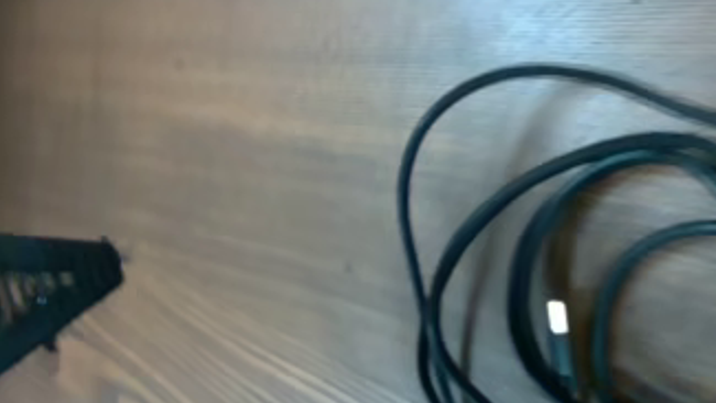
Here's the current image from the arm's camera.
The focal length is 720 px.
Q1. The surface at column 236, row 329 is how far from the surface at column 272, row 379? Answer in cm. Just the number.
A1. 4.7

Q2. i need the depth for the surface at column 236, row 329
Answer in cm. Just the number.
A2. 48.3

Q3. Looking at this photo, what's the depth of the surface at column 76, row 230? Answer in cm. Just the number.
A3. 66.9

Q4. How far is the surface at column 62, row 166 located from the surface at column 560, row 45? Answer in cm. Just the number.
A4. 52.8

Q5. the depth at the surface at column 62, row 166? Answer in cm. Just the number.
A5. 68.8

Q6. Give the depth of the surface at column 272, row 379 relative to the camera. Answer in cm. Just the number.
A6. 45.5

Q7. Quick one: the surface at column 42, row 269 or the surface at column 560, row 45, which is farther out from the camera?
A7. surface at column 560, row 45

